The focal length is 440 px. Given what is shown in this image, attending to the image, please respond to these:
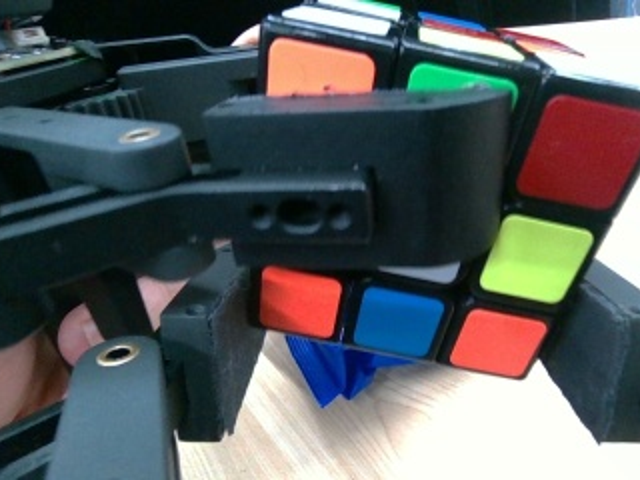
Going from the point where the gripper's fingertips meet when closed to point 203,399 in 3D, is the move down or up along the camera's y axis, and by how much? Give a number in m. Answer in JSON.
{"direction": "down", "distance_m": 0.024}

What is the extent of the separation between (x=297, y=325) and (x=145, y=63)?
0.070 metres

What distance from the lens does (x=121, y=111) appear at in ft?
0.301

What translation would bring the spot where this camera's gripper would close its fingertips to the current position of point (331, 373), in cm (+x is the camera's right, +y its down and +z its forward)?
(-1.4, 5.1, 7.9)

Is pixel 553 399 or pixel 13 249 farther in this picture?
pixel 553 399

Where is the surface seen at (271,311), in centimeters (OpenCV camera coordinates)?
(-1.0, 1.5, 9.5)

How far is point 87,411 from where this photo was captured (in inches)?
2.76

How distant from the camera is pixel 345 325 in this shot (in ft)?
0.300

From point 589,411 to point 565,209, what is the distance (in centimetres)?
4.4

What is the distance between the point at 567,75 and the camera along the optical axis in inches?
2.35

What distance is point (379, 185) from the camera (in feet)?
0.149

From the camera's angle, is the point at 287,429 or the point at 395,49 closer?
the point at 395,49

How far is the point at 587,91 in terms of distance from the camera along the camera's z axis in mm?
60

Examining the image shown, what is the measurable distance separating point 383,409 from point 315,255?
0.560 feet

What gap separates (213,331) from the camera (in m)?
0.083

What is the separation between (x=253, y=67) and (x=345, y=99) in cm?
4.7

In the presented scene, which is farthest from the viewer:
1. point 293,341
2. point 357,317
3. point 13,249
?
point 293,341

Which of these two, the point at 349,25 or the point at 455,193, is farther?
the point at 349,25

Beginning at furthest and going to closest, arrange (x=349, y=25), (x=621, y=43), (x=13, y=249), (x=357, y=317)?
(x=621, y=43)
(x=357, y=317)
(x=349, y=25)
(x=13, y=249)

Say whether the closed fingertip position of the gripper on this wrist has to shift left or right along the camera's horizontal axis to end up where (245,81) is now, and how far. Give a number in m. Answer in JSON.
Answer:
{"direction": "left", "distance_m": 0.035}

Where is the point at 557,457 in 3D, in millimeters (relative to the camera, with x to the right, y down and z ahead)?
(89, 81, 154)

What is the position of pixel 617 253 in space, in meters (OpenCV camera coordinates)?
(0.154, 0.007, 0.212)

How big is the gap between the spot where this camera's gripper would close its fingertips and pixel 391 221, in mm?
65

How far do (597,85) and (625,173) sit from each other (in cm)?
1.6

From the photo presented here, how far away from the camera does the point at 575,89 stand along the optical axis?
0.060 m

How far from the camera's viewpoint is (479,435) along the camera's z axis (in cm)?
17.3
